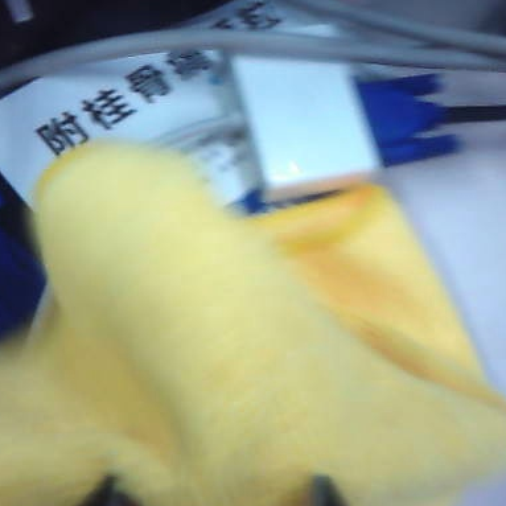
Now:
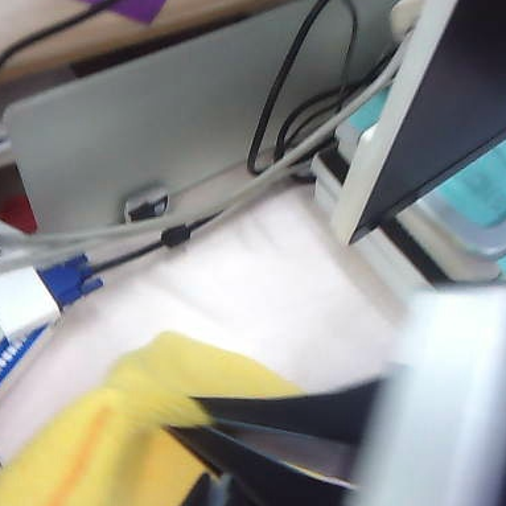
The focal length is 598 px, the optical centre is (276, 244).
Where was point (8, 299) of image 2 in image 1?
[288, 114]
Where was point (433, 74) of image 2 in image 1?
out of view
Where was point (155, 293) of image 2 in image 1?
out of view
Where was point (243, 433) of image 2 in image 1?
out of view
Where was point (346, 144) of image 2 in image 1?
out of view
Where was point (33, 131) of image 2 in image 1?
out of view
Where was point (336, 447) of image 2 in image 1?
out of view
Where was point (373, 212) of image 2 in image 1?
out of view
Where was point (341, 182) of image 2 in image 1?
out of view
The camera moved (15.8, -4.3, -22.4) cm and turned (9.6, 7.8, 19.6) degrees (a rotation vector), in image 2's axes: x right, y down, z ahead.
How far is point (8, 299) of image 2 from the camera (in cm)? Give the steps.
Same point in image 1: (288, 114)
Lens distortion: small
With the camera's turn undone = (288, 114) rotated by (-9.6, -7.8, -19.6) degrees = (181, 231)
Shift in x = 181 - 8 = 173 px
Pixels from centre = 181 - 276 = -95 px
Depth = (focal length * move right - pixels from centre * move ahead) / shift = (598 * 15.8 - (-95) * (-22.4)) / 173 = (9448.4 - 2128) / 173 = 7320.4 / 173 = 42.3 cm
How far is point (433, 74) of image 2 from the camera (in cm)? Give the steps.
Same point in image 1: out of view, so can't triangulate
Depth ≈ 23.3 cm
